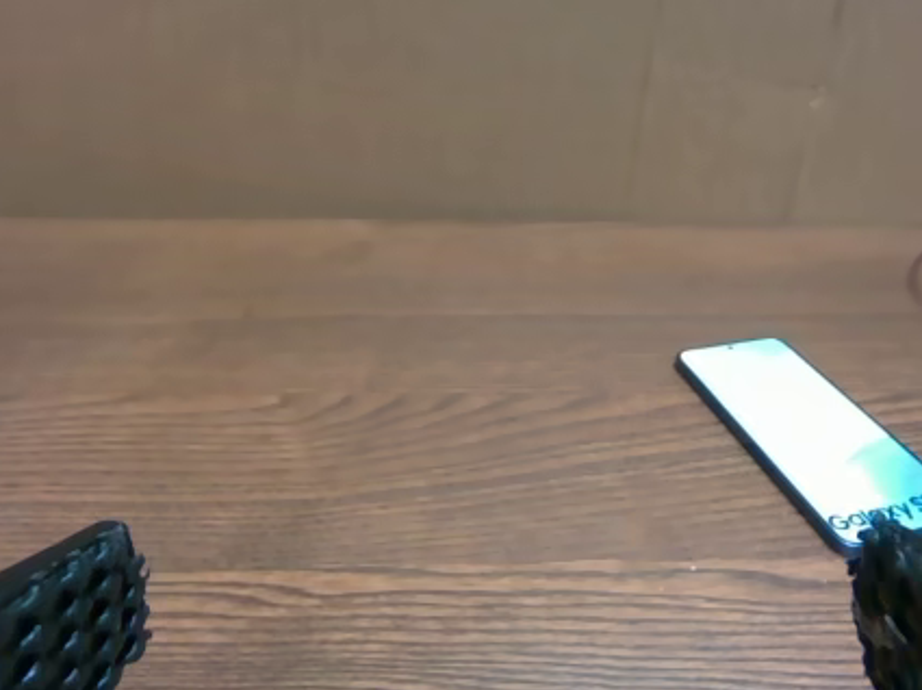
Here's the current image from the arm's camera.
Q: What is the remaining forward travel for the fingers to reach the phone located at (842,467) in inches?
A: 8.2 inches
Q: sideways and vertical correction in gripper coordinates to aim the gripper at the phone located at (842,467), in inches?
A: Right: 7.0 inches, down: 5.8 inches
